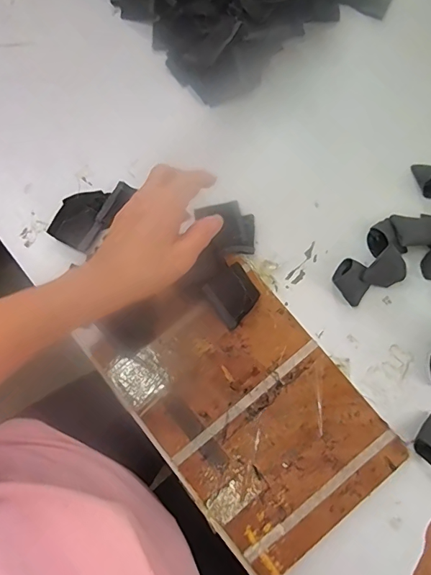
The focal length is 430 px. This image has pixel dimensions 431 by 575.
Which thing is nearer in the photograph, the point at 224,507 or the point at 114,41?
the point at 224,507

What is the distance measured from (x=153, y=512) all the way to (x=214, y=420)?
10.1 cm

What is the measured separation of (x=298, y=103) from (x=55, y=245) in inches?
12.53

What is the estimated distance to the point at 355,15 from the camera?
521 millimetres

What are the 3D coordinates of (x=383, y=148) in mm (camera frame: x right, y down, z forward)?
(188, -155, 480)

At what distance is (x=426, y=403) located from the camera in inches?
16.57

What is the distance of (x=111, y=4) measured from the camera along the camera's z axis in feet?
1.737

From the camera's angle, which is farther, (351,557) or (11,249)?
(11,249)

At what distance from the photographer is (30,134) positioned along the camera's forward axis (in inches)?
19.57

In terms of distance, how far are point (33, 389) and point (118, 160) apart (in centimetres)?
28.6

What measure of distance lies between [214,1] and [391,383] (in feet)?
1.537

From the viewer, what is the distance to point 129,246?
30.7cm

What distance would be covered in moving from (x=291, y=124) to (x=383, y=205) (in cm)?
13.9

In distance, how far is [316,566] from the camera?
15.54 inches

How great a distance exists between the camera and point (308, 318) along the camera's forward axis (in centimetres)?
44.4

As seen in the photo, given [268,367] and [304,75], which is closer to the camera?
[268,367]

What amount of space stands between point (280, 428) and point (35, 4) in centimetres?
57.9

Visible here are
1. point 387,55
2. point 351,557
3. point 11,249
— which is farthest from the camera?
point 387,55

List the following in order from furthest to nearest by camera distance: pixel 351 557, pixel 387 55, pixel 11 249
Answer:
pixel 387 55, pixel 11 249, pixel 351 557

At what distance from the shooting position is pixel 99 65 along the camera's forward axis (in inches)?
20.23

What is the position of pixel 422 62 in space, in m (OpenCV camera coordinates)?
(0.247, -0.268, 0.513)

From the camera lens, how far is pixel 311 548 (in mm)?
391

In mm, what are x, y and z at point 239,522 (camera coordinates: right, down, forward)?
(22, 214, 393)
